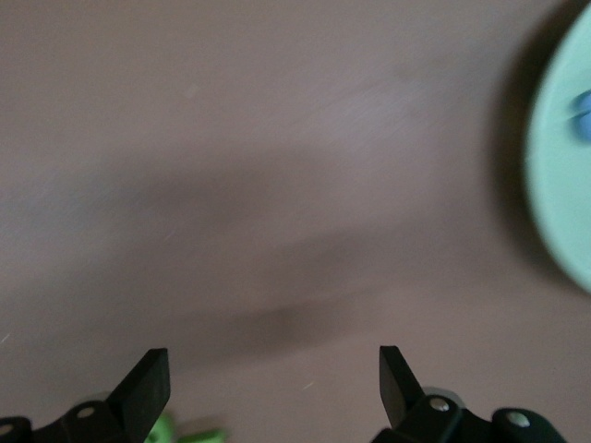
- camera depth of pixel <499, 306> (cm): 22.3
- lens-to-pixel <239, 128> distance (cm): 19.6
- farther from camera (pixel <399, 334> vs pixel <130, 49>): pixel <399, 334>
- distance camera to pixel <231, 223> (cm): 20.6
